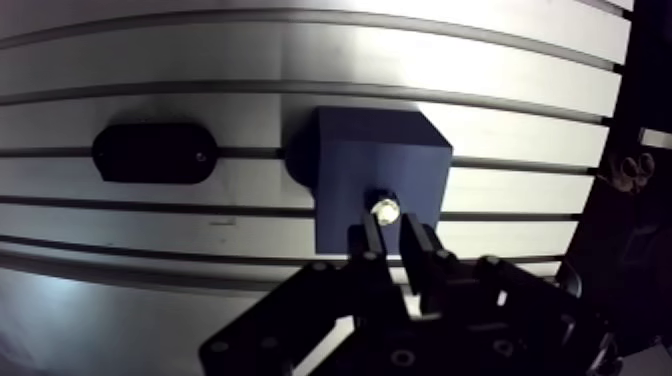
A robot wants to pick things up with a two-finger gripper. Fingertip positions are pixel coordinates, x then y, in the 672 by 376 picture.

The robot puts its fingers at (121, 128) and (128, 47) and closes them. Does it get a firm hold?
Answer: No

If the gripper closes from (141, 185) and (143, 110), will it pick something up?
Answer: Yes

